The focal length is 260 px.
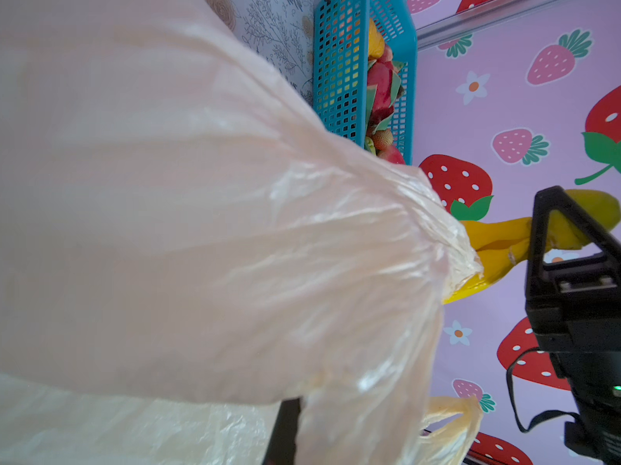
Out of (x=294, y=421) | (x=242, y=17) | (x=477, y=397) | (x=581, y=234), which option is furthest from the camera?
(x=477, y=397)

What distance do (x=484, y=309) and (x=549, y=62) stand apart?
1.647ft

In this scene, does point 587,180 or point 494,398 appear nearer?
point 587,180

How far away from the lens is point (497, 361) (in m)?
0.638

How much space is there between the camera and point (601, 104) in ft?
1.672

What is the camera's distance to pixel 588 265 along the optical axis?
0.202 metres

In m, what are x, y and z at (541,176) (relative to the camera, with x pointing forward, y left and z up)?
(0.564, -0.480, 0.108)

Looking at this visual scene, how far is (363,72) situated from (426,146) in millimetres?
398

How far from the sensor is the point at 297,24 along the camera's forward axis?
0.403 metres

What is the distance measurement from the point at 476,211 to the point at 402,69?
346 mm

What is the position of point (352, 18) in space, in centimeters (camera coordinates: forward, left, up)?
(37.4, -5.7, 27.6)

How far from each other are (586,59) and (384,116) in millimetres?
392

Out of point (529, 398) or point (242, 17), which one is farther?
point (529, 398)

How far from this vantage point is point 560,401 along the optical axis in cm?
57.9

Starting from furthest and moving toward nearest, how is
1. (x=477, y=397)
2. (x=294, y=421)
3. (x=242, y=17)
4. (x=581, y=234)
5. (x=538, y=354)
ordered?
(x=477, y=397) → (x=538, y=354) → (x=242, y=17) → (x=581, y=234) → (x=294, y=421)

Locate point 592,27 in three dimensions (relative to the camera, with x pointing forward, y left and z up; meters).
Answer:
(0.510, -0.511, 0.348)

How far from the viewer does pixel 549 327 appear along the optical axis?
193 millimetres

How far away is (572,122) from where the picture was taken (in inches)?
20.96

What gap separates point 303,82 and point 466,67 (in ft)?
1.431

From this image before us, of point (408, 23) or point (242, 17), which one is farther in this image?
point (408, 23)

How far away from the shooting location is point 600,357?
0.191 meters

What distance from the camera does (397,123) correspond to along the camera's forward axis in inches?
22.54

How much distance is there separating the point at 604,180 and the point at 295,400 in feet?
2.379
